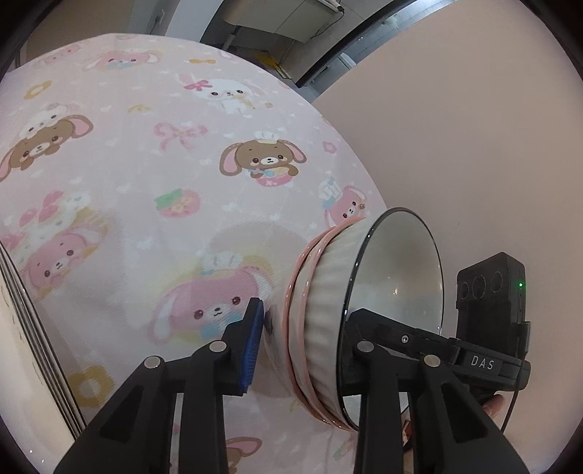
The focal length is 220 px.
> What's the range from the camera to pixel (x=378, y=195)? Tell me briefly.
The distance from the camera to pixel (x=378, y=195) is 29.7 cm.
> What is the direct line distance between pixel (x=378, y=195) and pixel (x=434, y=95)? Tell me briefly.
The estimated distance from pixel (x=434, y=95) to pixel (x=378, y=195) is 22.3 cm.
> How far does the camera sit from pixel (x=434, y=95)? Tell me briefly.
Measured from the camera, pixel (x=434, y=95) is 25.6 cm away.
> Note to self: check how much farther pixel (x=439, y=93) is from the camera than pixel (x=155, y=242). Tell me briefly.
Pixel (x=439, y=93) is more remote from the camera than pixel (x=155, y=242) by 12.9 cm.
